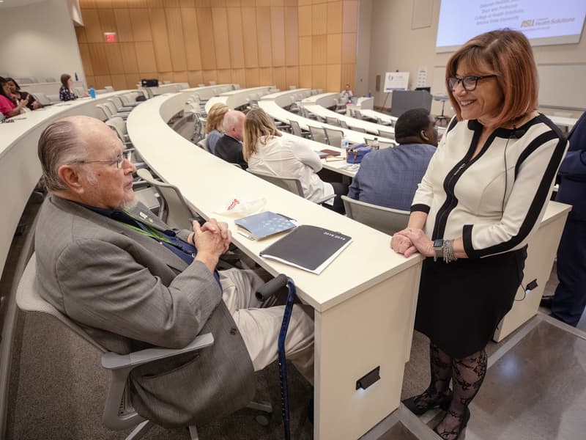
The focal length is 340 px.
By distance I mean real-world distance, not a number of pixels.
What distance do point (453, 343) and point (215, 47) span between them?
13.5m

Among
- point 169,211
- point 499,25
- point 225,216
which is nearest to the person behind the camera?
point 225,216

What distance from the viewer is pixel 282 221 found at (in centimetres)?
149

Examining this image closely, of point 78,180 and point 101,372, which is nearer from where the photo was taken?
point 78,180

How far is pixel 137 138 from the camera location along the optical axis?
3.55m

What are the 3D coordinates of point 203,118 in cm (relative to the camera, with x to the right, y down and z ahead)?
(-160, -181, 614)

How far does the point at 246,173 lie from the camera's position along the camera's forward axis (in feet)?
7.67

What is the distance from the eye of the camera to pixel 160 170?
8.02 feet

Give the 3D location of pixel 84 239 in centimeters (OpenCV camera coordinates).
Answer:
(-55, 5, 91)

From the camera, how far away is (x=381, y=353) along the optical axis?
1315mm

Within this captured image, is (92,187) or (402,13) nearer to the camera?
(92,187)

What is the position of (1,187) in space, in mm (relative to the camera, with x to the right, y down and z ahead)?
(-1937, -216, 2285)

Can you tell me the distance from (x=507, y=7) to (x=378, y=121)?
412 centimetres

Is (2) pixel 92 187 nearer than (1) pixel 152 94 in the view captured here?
Yes

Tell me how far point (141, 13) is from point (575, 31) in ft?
40.3

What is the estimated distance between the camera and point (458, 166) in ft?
3.89

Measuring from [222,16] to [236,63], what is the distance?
1.55 metres

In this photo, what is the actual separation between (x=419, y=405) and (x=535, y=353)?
2.63 feet

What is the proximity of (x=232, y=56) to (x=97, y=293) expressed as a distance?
44.0ft

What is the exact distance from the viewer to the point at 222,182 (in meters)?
2.15

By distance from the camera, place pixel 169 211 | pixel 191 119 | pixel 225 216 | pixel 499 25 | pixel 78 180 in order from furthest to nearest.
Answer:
pixel 191 119, pixel 499 25, pixel 169 211, pixel 225 216, pixel 78 180

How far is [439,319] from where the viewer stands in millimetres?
1339

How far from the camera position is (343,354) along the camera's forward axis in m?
1.17
